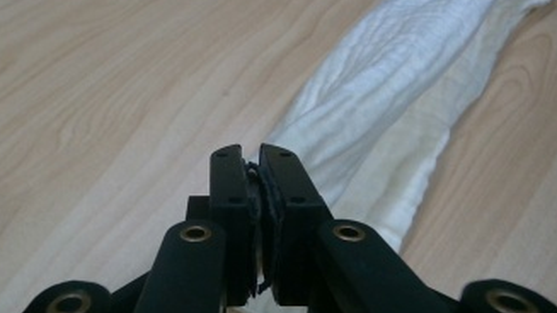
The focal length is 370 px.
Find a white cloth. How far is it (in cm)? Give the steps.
Pixel: (390, 89)
Opposite edges: (346, 38), (462, 109)
Apparent size = sqrt((462 - 346)^2 + (109 - 38)^2) = 136 px
Actual size: about 7.7 cm
Depth = focal length * actual size / apparent size = 370 * 7.7 / 136 = 20.9 cm
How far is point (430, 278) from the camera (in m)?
0.153
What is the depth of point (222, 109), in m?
0.204
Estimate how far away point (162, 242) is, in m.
0.074
